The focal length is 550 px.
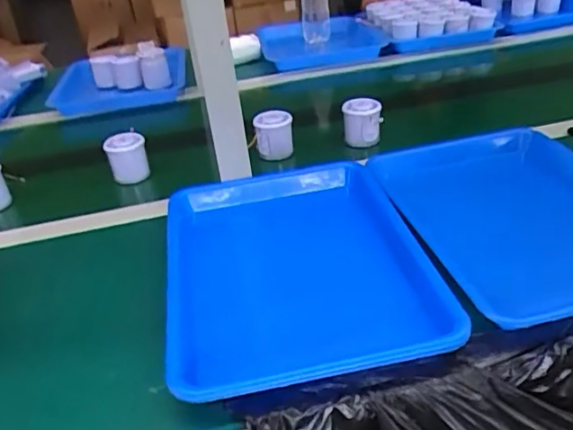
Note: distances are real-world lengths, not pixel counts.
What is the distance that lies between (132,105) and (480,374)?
40.81 inches

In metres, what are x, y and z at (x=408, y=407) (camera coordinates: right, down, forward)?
(0.100, 0.157, 0.449)

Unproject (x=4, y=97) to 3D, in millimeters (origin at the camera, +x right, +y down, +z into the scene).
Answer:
(-615, -256, 1194)

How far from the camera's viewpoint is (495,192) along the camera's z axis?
0.748 m

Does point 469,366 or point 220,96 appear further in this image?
point 220,96

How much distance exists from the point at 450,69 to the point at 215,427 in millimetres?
1057

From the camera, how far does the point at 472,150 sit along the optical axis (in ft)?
2.412

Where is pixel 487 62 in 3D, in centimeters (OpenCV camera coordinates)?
(49.2, -37.2, 133.6)

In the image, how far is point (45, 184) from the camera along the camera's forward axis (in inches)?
33.94

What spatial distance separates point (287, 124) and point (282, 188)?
0.136 meters

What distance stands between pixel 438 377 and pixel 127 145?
57.6cm

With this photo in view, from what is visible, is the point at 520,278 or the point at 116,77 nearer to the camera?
the point at 520,278

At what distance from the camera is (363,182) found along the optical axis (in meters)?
0.686

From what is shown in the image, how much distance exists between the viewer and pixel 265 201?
73.4cm

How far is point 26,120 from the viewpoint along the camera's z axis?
1182mm

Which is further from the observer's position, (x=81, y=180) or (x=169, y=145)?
(x=169, y=145)

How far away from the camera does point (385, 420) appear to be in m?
0.424

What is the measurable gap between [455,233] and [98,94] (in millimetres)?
929

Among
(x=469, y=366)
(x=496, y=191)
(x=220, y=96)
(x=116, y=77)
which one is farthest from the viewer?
(x=116, y=77)

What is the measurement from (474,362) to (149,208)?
0.458m

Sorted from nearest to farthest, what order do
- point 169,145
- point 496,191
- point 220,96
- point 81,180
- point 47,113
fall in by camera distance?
point 220,96 < point 496,191 < point 81,180 < point 169,145 < point 47,113

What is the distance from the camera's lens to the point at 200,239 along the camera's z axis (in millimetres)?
720

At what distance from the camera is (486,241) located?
2.518 feet
